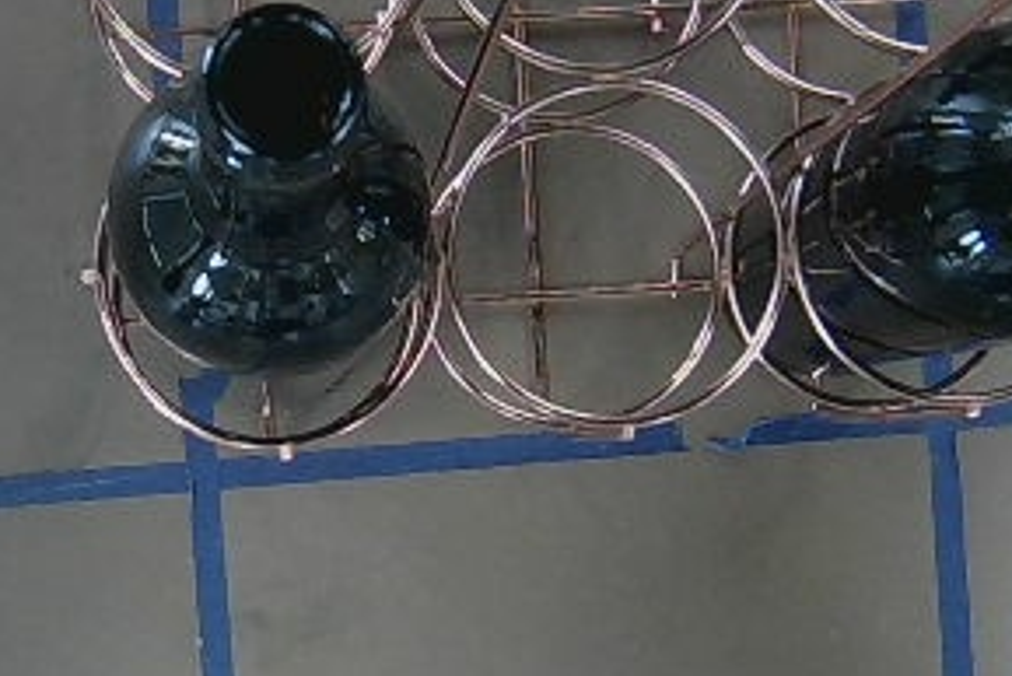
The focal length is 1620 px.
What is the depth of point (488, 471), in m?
0.515
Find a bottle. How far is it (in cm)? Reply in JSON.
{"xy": [271, 194], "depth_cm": 28.0}
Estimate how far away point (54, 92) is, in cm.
50.8
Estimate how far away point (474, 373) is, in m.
0.515
